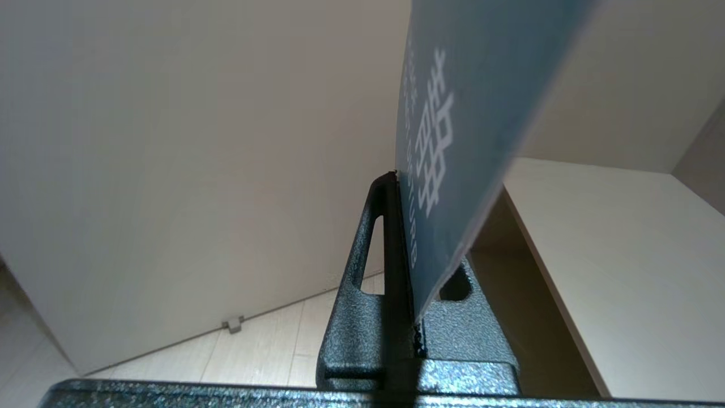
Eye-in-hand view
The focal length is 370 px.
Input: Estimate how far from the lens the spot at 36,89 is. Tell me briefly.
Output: The distance from the camera to the spot at 36,89 is 18.9 inches.
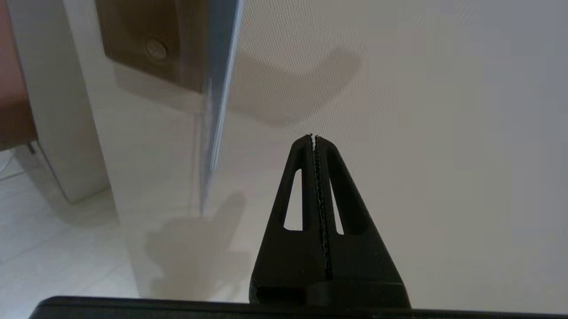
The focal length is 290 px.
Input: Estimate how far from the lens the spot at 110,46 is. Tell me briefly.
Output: The distance from the camera to the spot at 110,46 is 7.0 inches.
